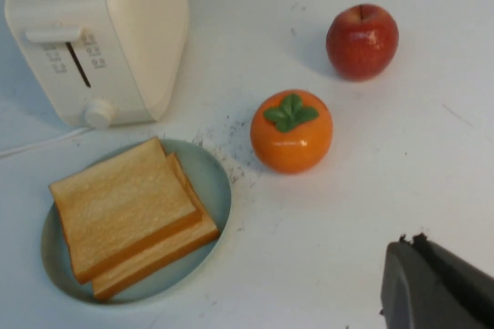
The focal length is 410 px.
> how far and which way, in camera directions (left/right, up/down, forward/back), is the slice located at (125, 204) from the plate located at (202, 167)?
Left by 6.6 cm / down by 3.6 cm / back by 5.2 cm
> Does the slice span more than 7 cm in width? Return a boolean.
True
